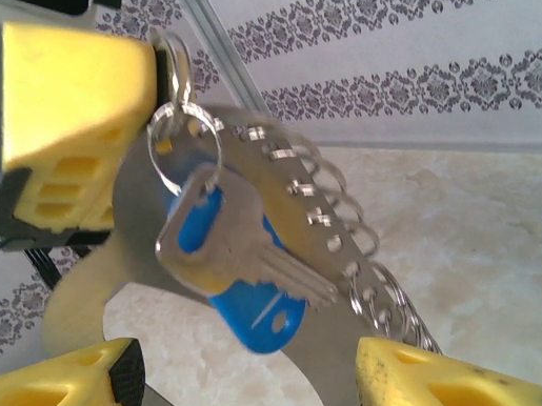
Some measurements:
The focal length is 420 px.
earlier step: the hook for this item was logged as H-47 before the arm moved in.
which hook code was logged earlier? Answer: H-47
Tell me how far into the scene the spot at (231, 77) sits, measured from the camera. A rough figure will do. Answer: Around 82 centimeters.
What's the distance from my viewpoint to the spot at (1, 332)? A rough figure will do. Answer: Around 63 centimeters.
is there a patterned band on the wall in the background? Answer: yes, there is
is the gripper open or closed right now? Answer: the yellow fingers at the bottom are spread apart, so it looks open.
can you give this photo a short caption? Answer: keys hanging by a metal plate with rings
